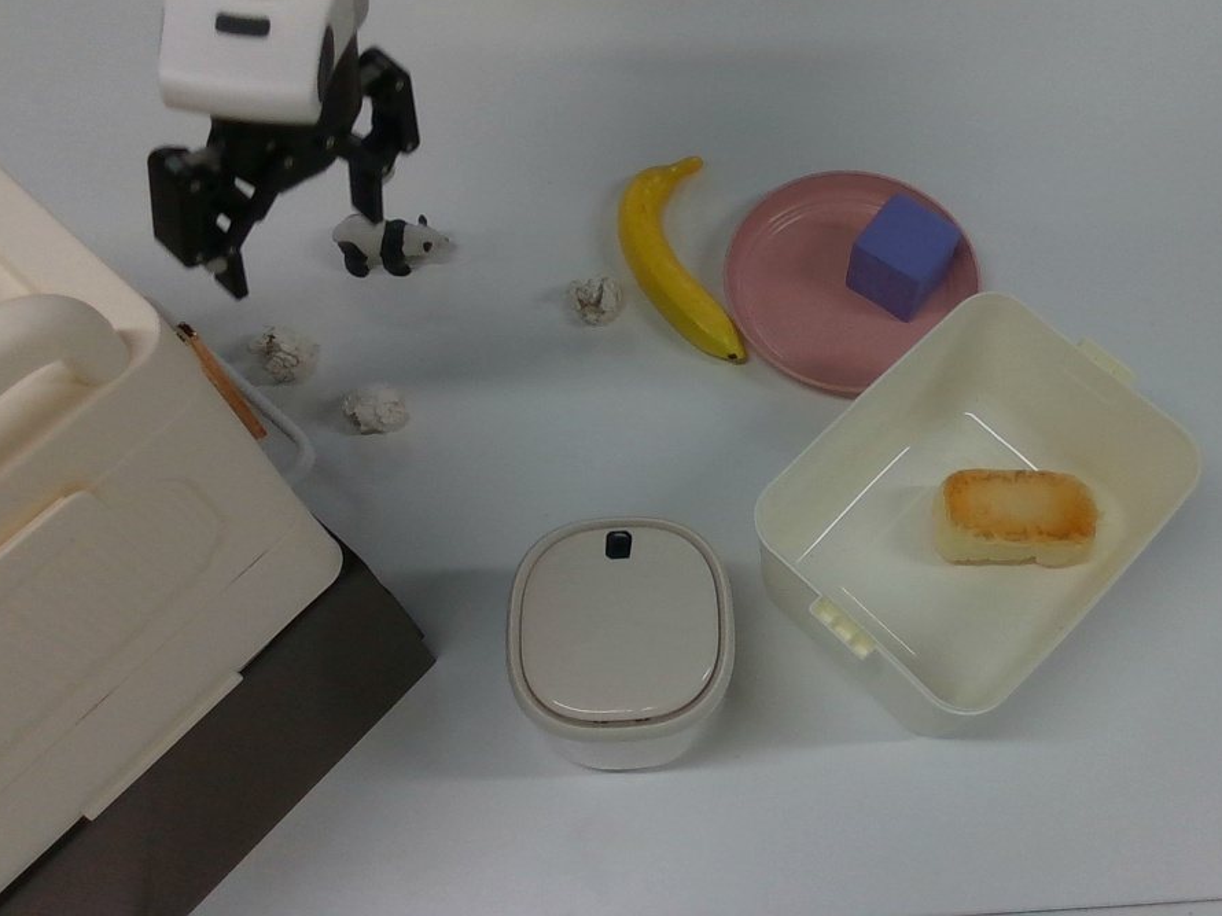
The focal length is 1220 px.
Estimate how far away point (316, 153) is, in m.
0.645
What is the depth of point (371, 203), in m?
0.713
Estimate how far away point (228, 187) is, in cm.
64.0
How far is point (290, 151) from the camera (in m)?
0.624
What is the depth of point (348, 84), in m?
0.594
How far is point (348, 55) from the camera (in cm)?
58.2
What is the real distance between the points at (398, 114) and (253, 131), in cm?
10.3
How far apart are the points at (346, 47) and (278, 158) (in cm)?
7.6
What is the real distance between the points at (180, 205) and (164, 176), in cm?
1.5
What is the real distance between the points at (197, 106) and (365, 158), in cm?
16.3
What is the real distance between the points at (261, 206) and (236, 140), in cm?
4.2
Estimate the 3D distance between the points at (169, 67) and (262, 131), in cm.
8.6
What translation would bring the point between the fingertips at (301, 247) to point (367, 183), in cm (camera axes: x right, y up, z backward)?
3.9, 3.6, 0.4
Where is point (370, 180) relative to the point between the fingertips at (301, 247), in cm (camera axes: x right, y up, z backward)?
4.2, 3.7, 0.8
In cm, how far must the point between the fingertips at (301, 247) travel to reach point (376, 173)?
6.4
